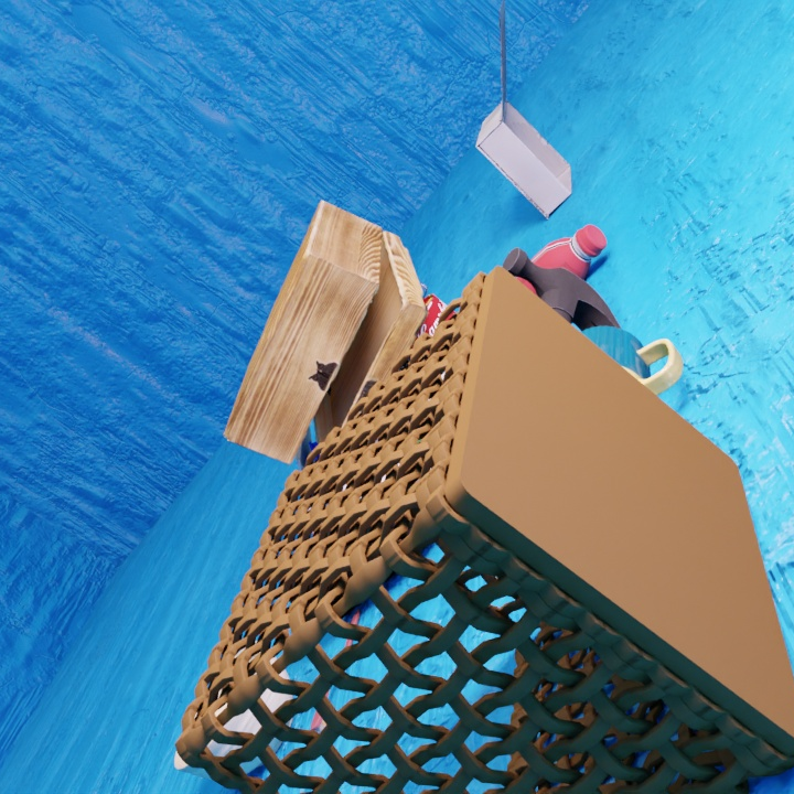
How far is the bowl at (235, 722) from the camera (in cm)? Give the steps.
Edges: (173, 765), (288, 676)
True size across the view ~ 15.4 cm
Size in the image = sqrt((288 - 173)**2 + (765 - 676)**2) = 145 px
Focal length ~ 1010 px
Distance = focal length * true size / size in the image = 1010 * 15.4 / 145 = 107.3 cm
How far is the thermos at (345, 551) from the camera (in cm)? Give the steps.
Edges: (414, 487), (292, 618)
True size across the view ~ 19.5 cm
Size in the image = sqrt((414 - 292)**2 + (618 - 487)**2) = 179 px
Distance = focal length * true size / size in the image = 1010 * 19.5 / 179 = 110.0 cm
